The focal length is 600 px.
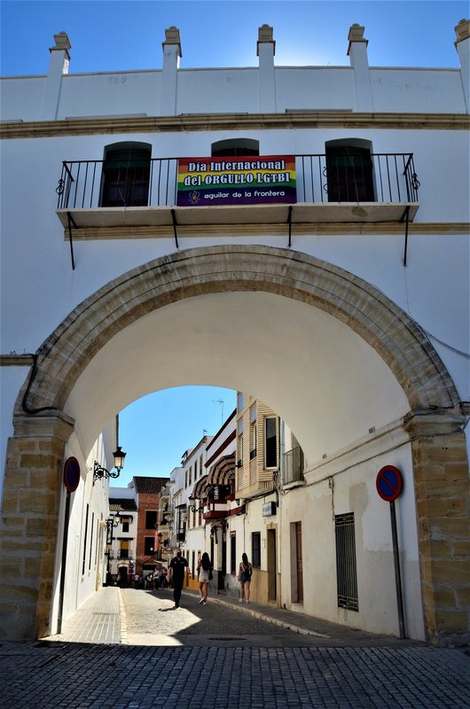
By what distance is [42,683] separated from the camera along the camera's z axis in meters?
5.31

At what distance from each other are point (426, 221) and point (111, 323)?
4.90 metres

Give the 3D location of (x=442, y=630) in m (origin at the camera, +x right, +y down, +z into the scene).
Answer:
(2.44, 3.23, 7.08)

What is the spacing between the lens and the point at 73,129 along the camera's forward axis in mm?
9688

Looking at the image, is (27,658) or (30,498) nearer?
(27,658)

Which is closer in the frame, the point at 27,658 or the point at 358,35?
the point at 27,658

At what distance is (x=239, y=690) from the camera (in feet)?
16.9

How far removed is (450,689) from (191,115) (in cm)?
842

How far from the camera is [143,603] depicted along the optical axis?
1681 centimetres

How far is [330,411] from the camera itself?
11320 millimetres

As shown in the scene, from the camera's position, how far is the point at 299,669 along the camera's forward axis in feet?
19.4

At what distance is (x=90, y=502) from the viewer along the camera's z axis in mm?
14031

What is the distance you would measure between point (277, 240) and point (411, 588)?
5.15m

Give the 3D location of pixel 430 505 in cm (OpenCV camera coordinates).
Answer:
(244, 188, 753)

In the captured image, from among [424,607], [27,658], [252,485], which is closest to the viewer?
[27,658]

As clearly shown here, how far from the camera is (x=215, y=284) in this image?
29.3 ft

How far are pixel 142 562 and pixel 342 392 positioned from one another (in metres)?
49.1

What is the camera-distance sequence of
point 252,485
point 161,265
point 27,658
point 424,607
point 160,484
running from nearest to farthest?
point 27,658 → point 424,607 → point 161,265 → point 252,485 → point 160,484

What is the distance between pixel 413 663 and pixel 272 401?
26.7 feet

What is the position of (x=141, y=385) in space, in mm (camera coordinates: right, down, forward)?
(-1976, 646, 12766)

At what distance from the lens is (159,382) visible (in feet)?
43.4

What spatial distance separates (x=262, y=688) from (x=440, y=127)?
844cm

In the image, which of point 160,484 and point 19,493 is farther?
point 160,484
